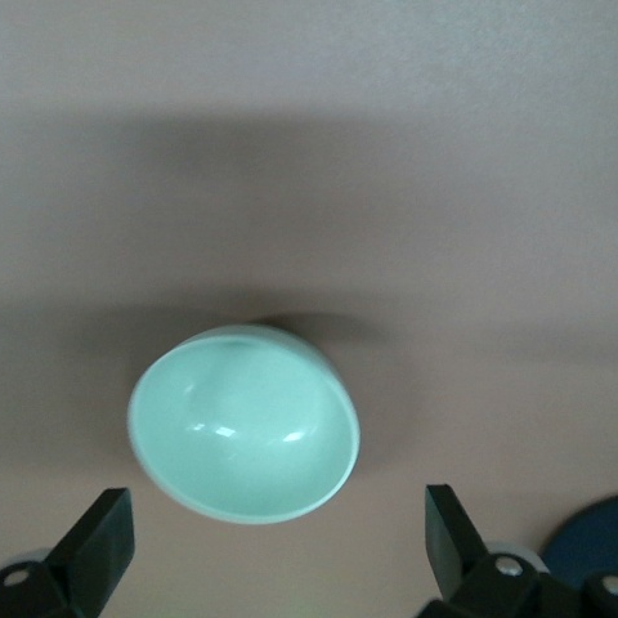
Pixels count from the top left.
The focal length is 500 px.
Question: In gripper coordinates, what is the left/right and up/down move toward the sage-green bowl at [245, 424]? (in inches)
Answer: 1.3 in left; 1.5 in down

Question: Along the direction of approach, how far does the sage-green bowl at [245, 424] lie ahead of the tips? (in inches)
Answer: 6.9 in

